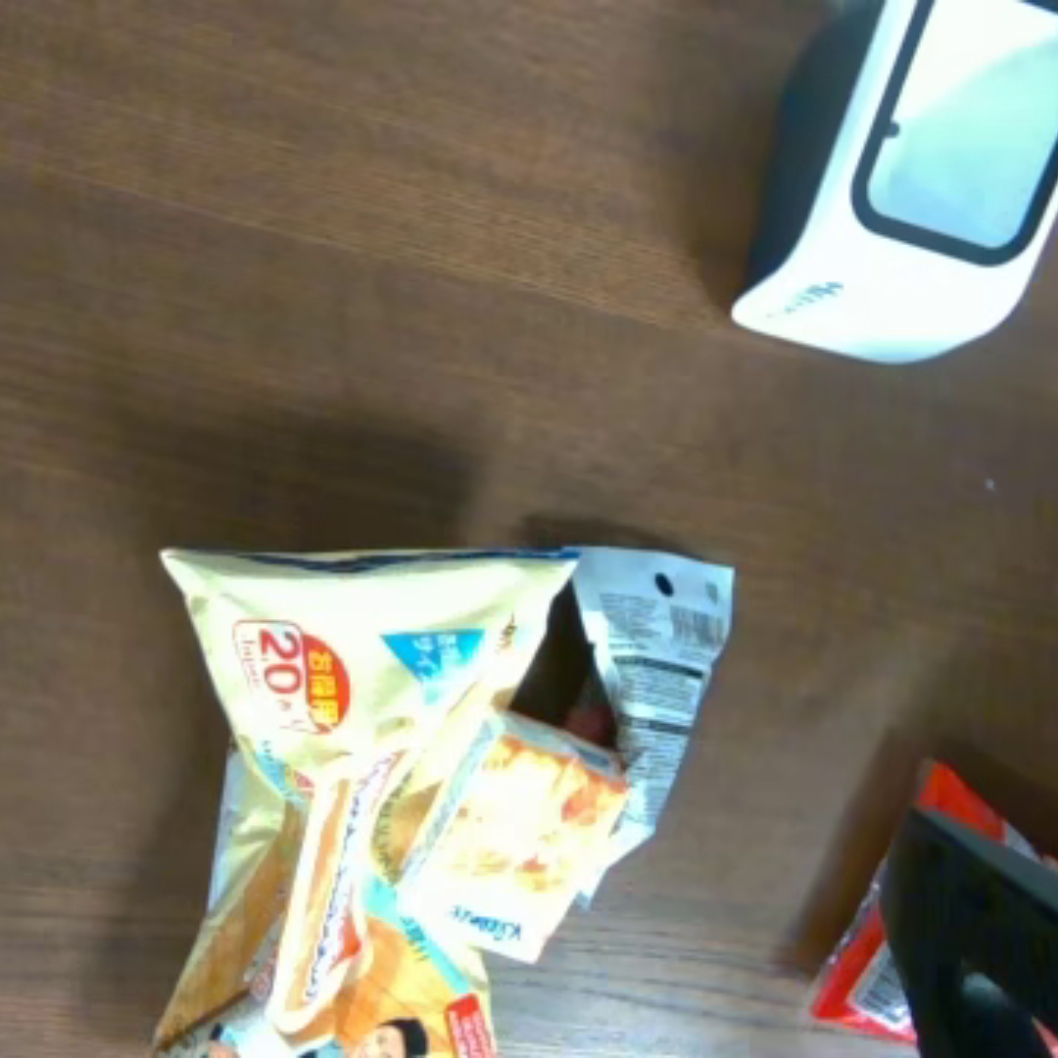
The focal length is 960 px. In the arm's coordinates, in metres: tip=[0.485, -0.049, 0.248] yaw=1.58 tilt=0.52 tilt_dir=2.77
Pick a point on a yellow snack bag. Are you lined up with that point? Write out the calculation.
Yellow snack bag: pixel (371, 645)
Where the gripper would land: (287, 663)
Gap right in the picture ≈ 0.026 m
Gap up in the picture ≈ 0.005 m
Picture right, in the arm's axes = (cos(yaw), sin(yaw)) = (cos(1.58), sin(1.58)) = (-0.009, 1.000)
Picture up, in the arm's axes = (-sin(yaw), cos(yaw)) = (-1.000, -0.009)
Move = gap right * picture right + gap up * picture up = 0.026 * (-0.009, 1.000) + 0.005 * (-1.000, -0.009) = (-0.005, 0.026) m
Target = tip + move = (0.485, -0.049) + (-0.005, 0.026) = (0.480, -0.023) m
Length of the move = sqrt((-0.005)^2 + 0.026^2) = 0.026 m
Lined up (within 0.02 m)? 0.026 >= 0.02, so no
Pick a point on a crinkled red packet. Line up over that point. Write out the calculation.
Crinkled red packet: pixel (862, 988)
Where the gripper would land: (287, 663)
Gap right in the picture ≈ 0.236 m
Gap up in the picture ≈ -0.140 m
Picture right, in the arm's axes = (cos(yaw), sin(yaw)) = (cos(1.58), sin(1.58)) = (-0.009, 1.000)
Picture up, in the arm's axes = (-sin(yaw), cos(yaw)) = (-1.000, -0.009)
Move = gap right * picture right + gap up * picture up = 0.236 * (-0.009, 1.000) + (-0.140) * (-1.000, -0.009) = (0.138, 0.237) m
Target = tip + move = (0.485, -0.049) + (0.138, 0.237) = (0.623, 0.188) m
Length of the move = sqrt(0.138^2 + 0.237^2) = 0.274 m
Already lined up (within 0.02 m)? 0.274 >= 0.02, so no
